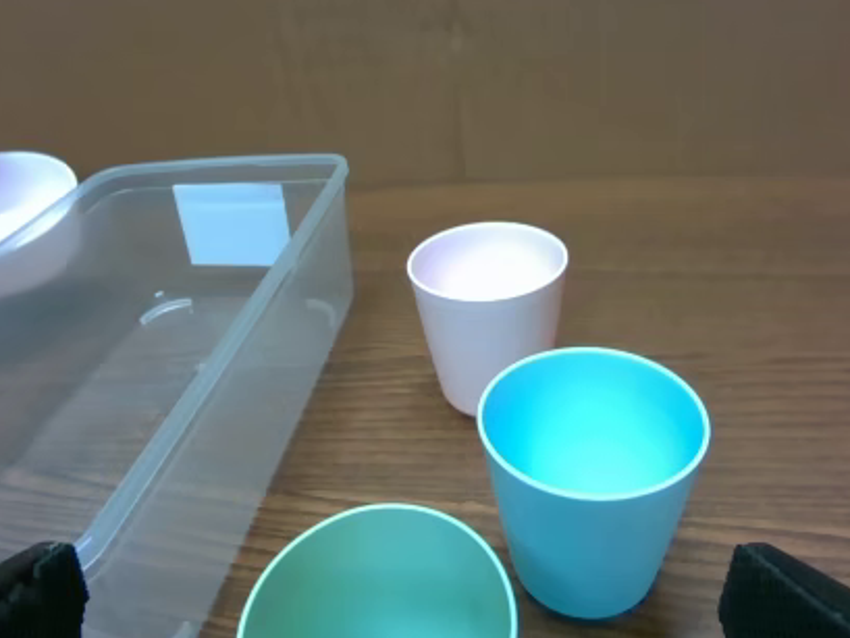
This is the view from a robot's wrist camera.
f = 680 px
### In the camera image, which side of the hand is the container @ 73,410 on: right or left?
Left

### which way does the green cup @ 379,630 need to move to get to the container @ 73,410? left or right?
Left

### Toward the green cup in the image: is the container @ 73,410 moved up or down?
Down

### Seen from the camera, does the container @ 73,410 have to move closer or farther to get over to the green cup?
Closer

